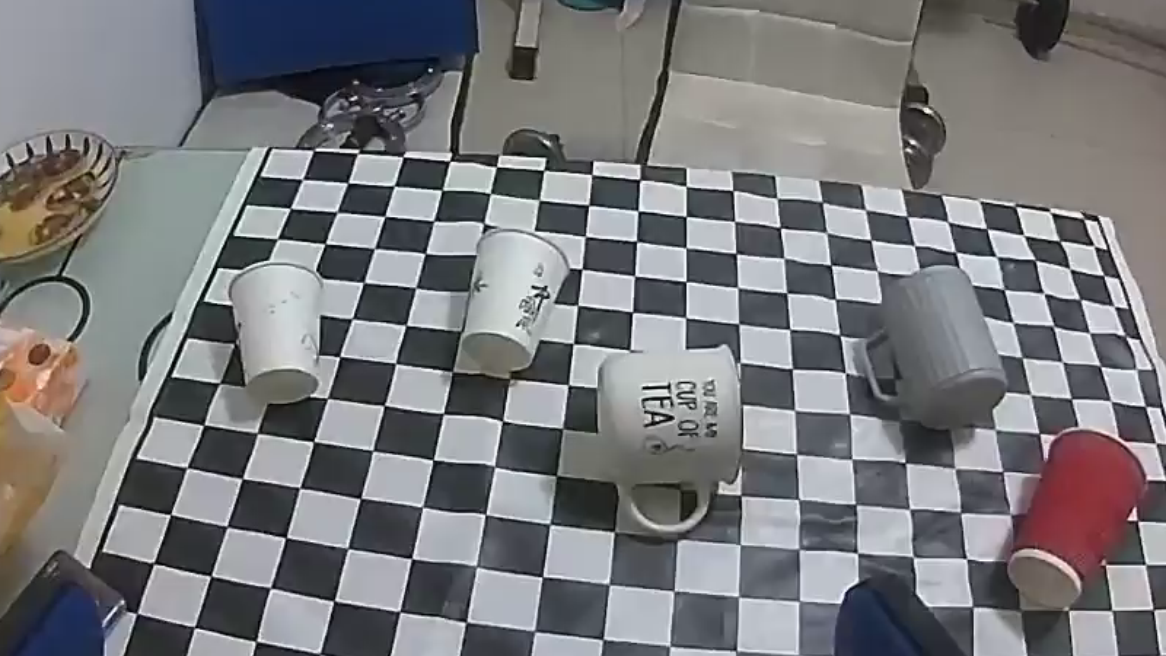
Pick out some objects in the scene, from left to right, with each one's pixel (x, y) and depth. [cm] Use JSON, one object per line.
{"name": "white paper cup", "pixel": [276, 305], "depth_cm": 65.7}
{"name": "white paper cup", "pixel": [519, 276], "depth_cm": 65.9}
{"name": "white mug", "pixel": [675, 419], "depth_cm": 55.0}
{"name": "gray mug", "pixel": [933, 357], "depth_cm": 59.2}
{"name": "red paper cup", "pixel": [1090, 486], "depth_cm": 50.3}

